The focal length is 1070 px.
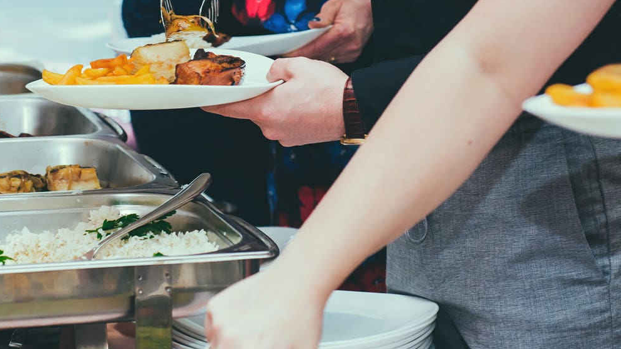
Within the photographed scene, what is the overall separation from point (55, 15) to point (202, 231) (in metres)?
6.50

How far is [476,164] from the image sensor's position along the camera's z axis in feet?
2.79

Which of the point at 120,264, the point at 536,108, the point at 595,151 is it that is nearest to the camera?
the point at 536,108

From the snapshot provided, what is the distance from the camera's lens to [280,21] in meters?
2.01

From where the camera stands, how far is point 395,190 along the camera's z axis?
800 mm

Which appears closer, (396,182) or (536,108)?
(536,108)

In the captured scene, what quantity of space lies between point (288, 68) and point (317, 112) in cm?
7

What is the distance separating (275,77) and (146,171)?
376 mm

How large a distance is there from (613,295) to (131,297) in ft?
1.90

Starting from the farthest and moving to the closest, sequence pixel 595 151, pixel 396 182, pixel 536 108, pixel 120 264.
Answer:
1. pixel 595 151
2. pixel 120 264
3. pixel 396 182
4. pixel 536 108

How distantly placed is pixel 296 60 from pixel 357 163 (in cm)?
50

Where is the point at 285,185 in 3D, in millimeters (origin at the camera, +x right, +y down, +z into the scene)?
(-49, 22, 2116)

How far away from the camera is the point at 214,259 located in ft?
3.62

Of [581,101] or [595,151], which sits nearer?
[581,101]

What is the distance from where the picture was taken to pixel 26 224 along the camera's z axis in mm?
1349

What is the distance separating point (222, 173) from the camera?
7.55 ft

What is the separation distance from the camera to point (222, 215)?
127cm

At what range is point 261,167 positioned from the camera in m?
2.31

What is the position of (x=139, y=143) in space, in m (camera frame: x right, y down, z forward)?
(-0.39, -0.07, 2.42)

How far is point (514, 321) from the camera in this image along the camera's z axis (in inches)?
51.0

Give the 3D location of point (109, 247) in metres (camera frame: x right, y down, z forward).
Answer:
(-0.23, 0.08, 1.21)

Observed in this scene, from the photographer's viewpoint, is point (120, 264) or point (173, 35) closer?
point (120, 264)

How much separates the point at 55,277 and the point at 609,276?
66 cm
